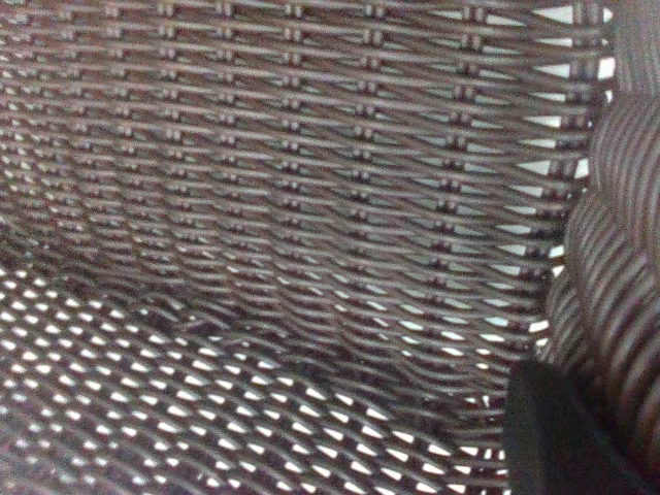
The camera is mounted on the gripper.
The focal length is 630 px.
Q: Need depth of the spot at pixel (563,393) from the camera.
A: 110 mm
